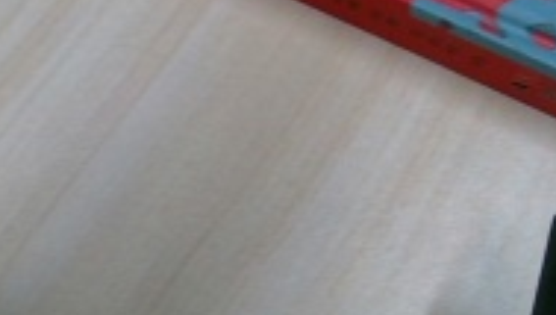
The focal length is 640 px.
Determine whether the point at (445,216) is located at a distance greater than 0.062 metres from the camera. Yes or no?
yes
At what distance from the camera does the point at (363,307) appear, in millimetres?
110 millimetres
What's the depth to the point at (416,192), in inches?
4.8 inches
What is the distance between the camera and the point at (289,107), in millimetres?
127 millimetres
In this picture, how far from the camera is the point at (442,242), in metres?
0.118 metres
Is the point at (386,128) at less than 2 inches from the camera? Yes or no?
no
